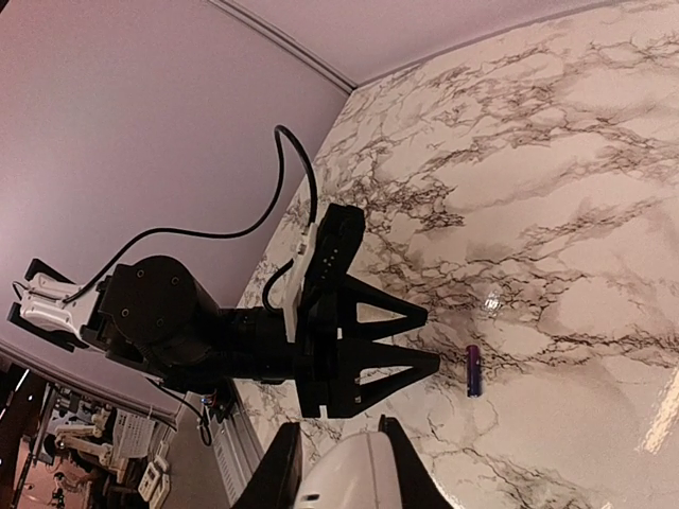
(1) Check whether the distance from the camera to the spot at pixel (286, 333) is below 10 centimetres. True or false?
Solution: false
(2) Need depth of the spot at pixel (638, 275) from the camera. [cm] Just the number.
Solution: 19.0
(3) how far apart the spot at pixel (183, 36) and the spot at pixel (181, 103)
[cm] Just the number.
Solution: 17.9
